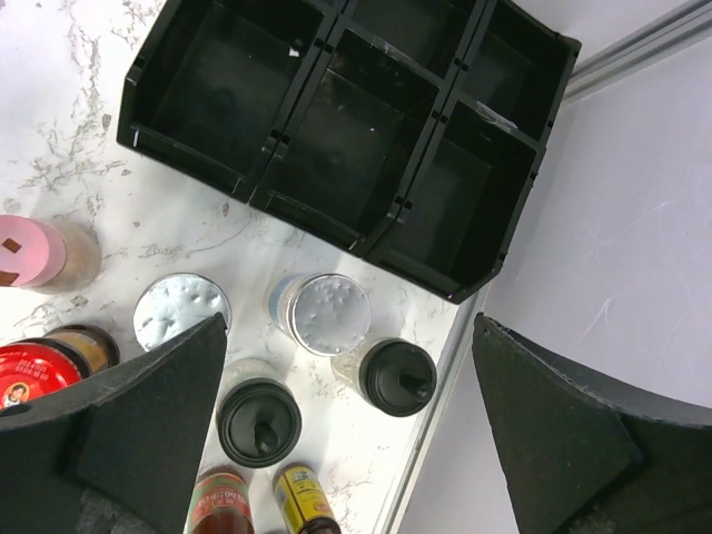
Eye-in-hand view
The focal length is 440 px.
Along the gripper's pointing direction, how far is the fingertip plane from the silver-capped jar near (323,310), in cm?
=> 8.8 cm
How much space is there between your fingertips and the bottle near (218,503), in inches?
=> 11.0 in
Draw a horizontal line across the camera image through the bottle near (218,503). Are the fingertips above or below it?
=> above
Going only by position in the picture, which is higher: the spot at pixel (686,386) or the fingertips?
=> the fingertips
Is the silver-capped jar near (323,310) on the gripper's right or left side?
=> left
